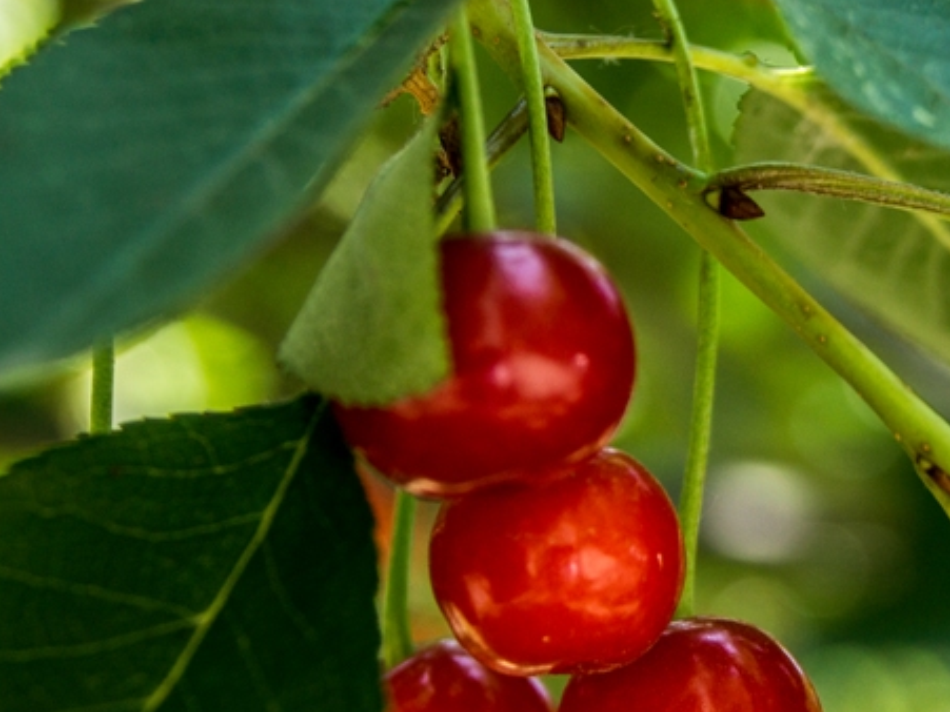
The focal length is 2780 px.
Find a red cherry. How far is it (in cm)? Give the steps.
Pixel: (508, 371)
Opposite edges: (407, 487), (601, 266)
Size in the image = sqrt((601 - 407)^2 + (487 - 266)^2) = 294 px
Physical size: about 1.9 cm
Depth = focal length * physical size / size in the image = 2780 * 1.9 / 294 = 18.0 cm
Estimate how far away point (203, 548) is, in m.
0.185
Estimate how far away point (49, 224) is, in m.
0.158
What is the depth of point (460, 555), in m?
0.196
